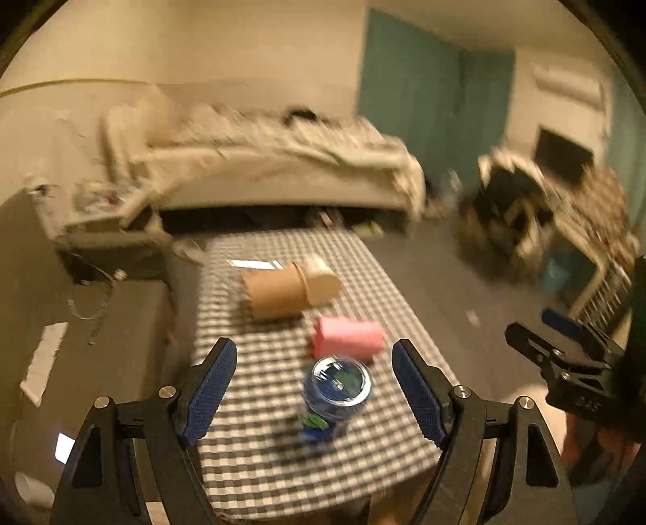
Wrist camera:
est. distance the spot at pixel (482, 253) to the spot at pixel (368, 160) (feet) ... 4.4
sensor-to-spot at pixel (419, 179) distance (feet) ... 5.1
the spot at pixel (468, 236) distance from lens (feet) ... 5.9
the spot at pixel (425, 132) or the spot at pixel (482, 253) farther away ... spot at pixel (425, 132)
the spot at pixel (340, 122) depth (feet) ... 6.4
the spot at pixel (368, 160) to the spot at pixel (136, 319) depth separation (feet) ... 2.7
